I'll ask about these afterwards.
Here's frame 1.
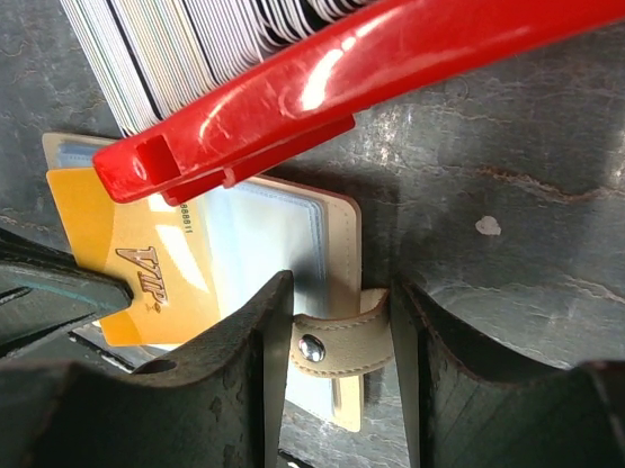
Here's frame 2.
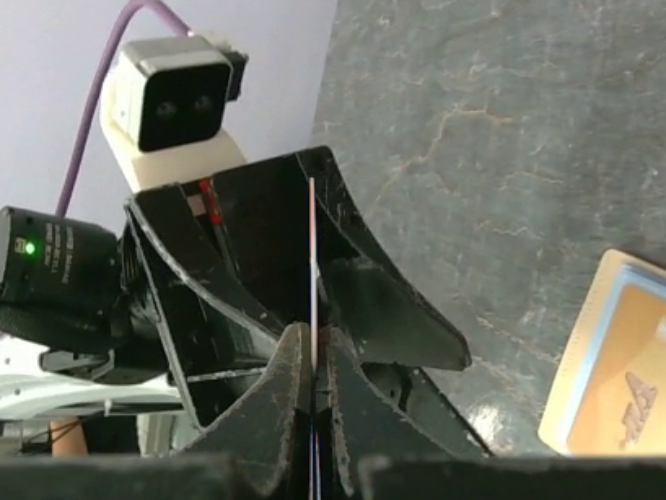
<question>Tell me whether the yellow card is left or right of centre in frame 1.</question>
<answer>left</answer>
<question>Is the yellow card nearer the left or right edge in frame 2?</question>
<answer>right</answer>
